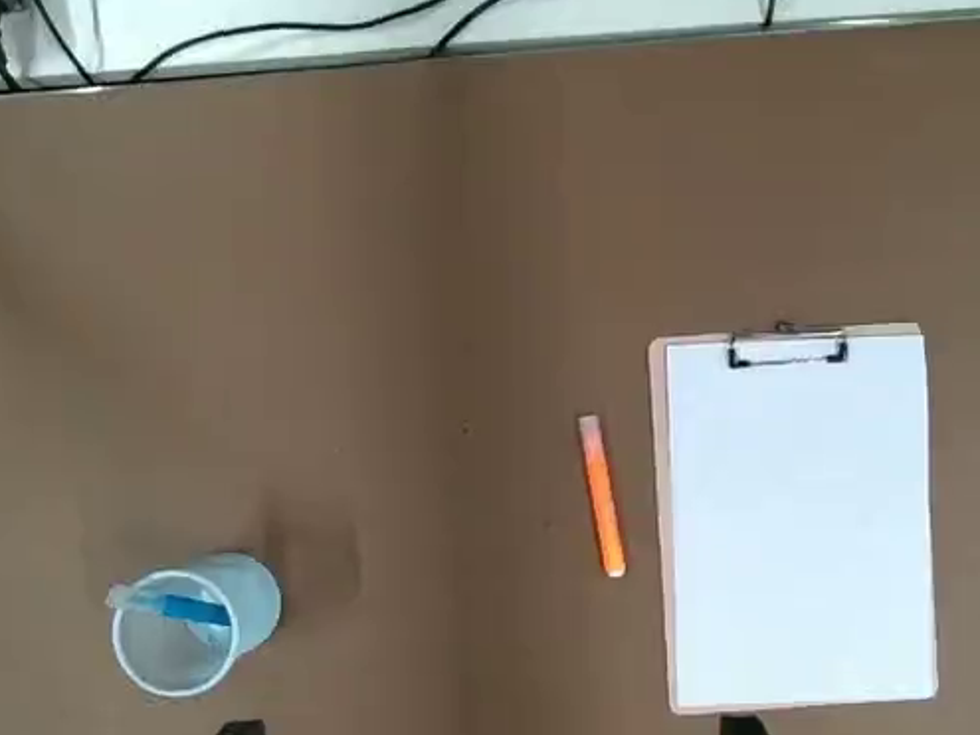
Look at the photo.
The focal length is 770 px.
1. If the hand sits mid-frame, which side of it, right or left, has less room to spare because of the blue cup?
left
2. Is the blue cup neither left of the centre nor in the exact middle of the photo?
no
